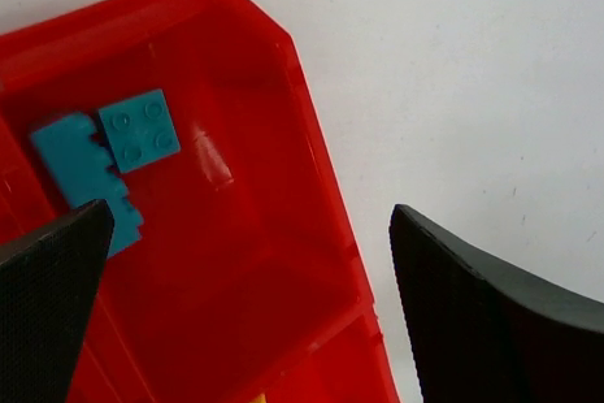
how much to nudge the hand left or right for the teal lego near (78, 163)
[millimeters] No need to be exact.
72 to the left

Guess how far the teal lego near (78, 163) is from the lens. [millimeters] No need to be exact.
208

